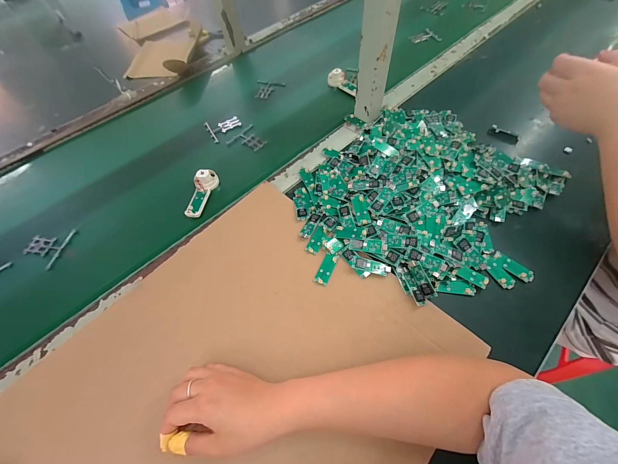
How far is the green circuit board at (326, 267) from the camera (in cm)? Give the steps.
Edge pixels: (333, 254), (319, 284)
Actual size ≈ 4.7 cm
Size in pixels = √((333 − 319)² + (284 − 254)²) = 33 px
Focal length ≈ 270 px
Distance from the camera = focal length × actual size / size in pixels = 270 × 4.7 / 33 = 38.5 cm
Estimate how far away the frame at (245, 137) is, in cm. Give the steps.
Edge pixels: (227, 145), (253, 125)
Actual size ≈ 6.6 cm
Size in pixels = √((253 − 227)² + (145 − 125)²) = 33 px
Distance from the camera = focal length × actual size / size in pixels = 270 × 6.6 / 33 = 54.0 cm
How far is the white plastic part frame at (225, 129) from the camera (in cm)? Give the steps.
Edge pixels: (210, 136), (238, 117)
Actual size ≈ 6.9 cm
Size in pixels = √((238 − 210)² + (136 − 117)²) = 34 px
Distance from the camera = focal length × actual size / size in pixels = 270 × 6.9 / 34 = 54.8 cm
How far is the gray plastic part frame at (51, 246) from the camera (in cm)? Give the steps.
Edge pixels: (75, 228), (45, 270)
Actual size ≈ 8.1 cm
Size in pixels = √((75 − 45)² + (270 − 228)²) = 52 px
Distance from the camera = focal length × actual size / size in pixels = 270 × 8.1 / 52 = 42.1 cm
